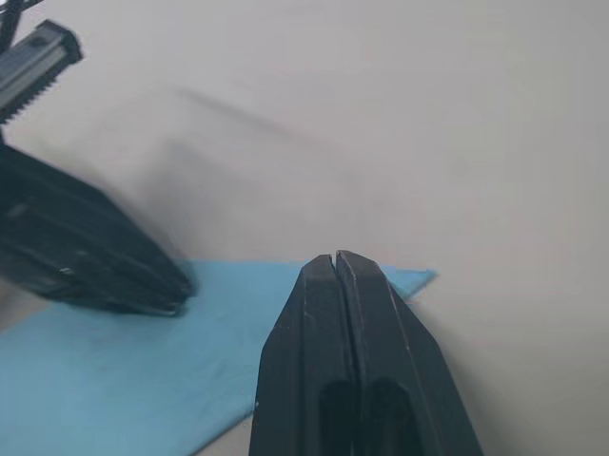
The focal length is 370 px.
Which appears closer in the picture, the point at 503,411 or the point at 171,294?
the point at 503,411

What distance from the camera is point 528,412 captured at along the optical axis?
0.075m

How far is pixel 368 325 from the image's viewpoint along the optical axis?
6.4cm

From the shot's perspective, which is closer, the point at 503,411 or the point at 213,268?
the point at 503,411

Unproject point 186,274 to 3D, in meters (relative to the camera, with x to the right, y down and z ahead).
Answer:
(-0.036, 0.015, 0.115)

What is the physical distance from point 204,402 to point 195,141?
105 mm

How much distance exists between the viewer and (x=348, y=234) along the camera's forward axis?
0.109 metres

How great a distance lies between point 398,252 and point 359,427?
0.174ft

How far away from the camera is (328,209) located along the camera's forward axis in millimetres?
116

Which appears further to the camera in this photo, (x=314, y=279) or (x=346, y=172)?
(x=346, y=172)

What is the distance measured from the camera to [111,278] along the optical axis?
100 millimetres

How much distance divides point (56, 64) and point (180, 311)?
9.2cm

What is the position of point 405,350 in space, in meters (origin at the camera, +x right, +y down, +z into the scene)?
(0.017, 0.021, 0.062)

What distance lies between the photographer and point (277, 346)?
65 millimetres

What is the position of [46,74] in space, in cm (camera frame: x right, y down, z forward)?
(-8.4, -4.9, 11.9)

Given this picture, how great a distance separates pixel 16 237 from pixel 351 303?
0.090 metres

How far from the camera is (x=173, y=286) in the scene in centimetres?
10.7

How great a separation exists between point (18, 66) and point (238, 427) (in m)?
0.123

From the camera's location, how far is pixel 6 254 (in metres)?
0.096

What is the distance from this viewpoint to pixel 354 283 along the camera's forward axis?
7.2cm
